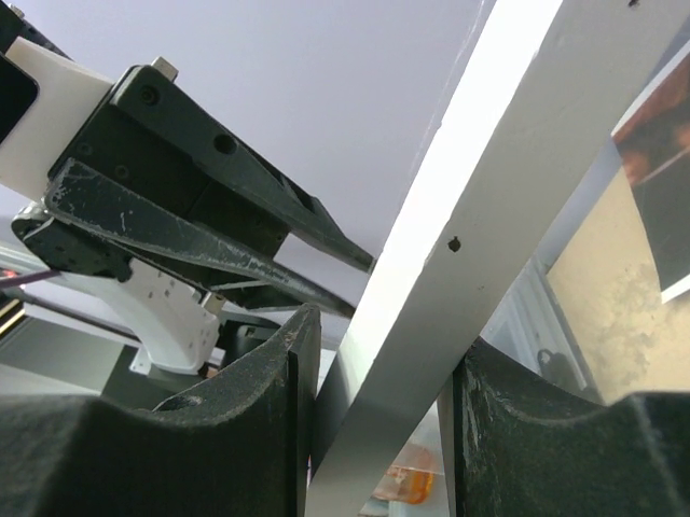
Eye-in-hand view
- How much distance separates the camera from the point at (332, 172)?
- 68.5 centimetres
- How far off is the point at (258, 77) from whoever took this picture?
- 62.4 centimetres
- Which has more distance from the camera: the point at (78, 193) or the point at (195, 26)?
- the point at (195, 26)
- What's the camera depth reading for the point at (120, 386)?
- 122.3 centimetres
